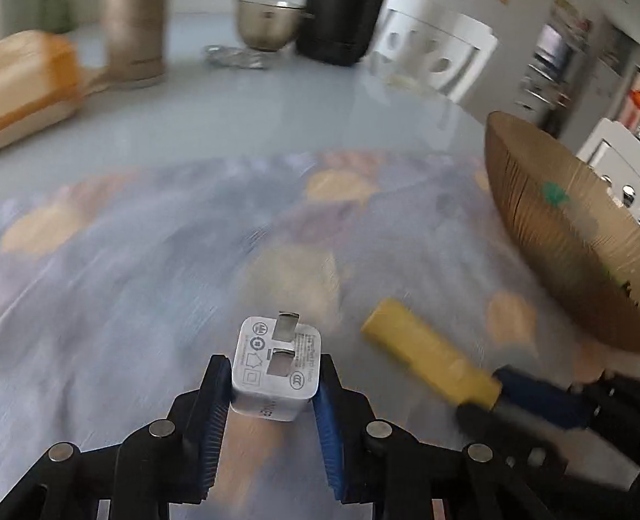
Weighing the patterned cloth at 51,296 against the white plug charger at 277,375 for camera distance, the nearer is the white plug charger.
